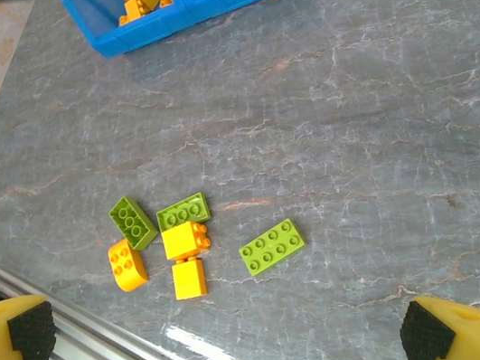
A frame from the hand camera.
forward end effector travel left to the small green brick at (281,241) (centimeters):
22
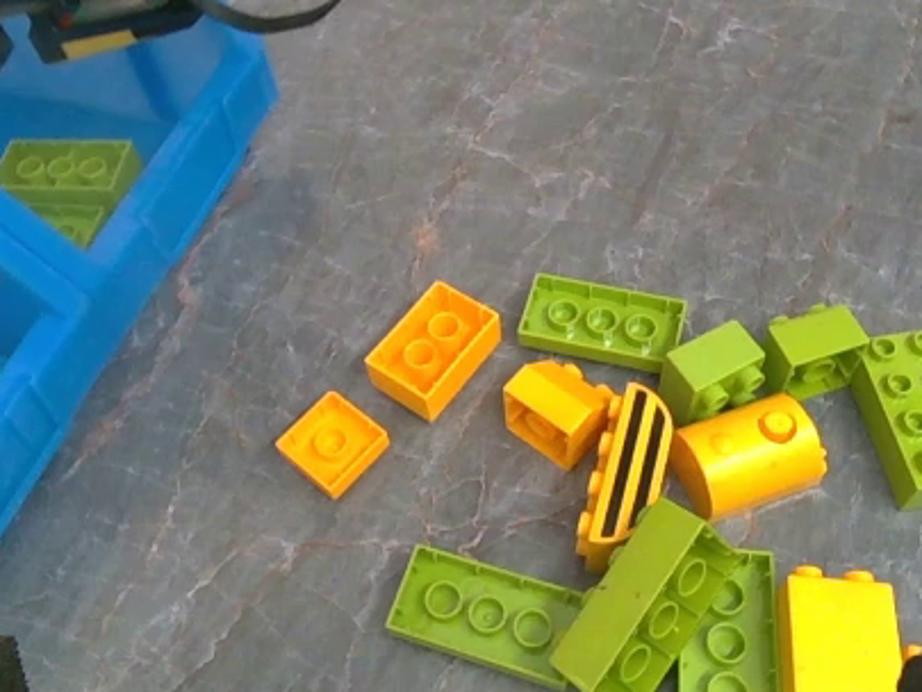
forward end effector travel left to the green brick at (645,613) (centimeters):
14
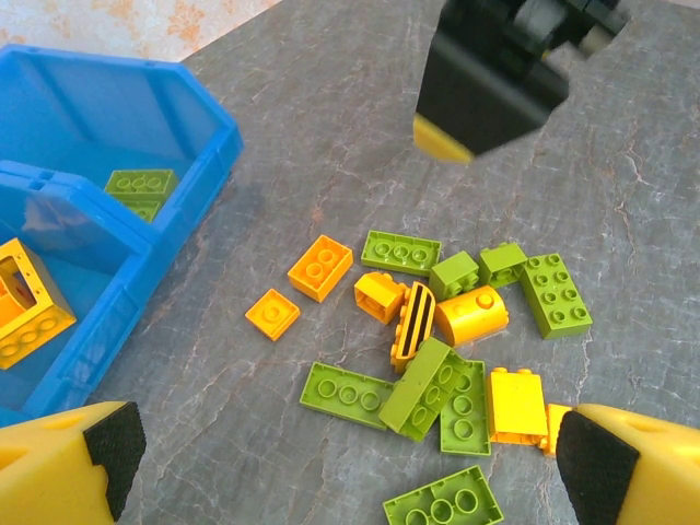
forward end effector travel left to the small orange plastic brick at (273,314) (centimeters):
23
